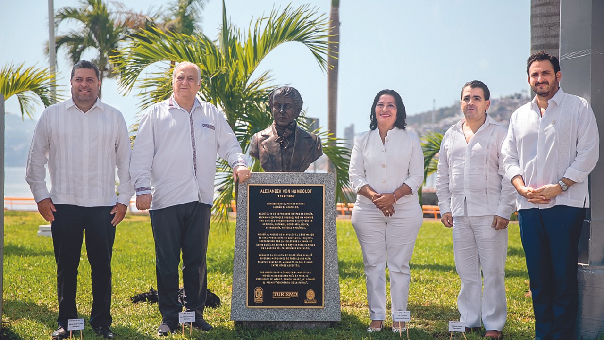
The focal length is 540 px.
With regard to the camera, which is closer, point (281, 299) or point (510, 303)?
point (281, 299)

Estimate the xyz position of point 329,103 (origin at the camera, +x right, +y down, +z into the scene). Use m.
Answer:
(0.68, -1.66, 13.41)

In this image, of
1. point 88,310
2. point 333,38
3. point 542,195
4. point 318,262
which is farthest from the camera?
point 333,38

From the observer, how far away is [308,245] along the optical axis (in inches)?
195

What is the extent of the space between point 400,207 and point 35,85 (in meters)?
6.16

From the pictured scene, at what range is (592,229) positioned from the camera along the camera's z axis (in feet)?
15.1

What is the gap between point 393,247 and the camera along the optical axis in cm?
490

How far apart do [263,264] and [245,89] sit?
299 centimetres

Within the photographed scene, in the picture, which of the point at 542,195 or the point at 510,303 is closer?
the point at 542,195

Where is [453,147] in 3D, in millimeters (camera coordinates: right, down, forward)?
(1386, -205, 4910)

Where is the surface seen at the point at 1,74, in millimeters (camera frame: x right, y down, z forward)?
(-4316, -1366, 7699)

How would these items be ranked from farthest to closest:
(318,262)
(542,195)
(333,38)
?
(333,38) > (318,262) > (542,195)

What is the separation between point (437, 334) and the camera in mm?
5000

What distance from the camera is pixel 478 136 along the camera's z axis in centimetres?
480

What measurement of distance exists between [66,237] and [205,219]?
3.81 feet

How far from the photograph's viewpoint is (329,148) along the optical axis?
24.5 feet

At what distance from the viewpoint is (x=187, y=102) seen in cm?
488

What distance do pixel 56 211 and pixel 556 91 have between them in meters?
4.25

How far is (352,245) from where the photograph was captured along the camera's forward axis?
12.0 m

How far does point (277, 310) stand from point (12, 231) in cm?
1193

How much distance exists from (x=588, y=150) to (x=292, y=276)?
2.69 m

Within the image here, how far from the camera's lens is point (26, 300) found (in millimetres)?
6152

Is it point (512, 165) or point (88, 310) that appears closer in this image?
point (512, 165)
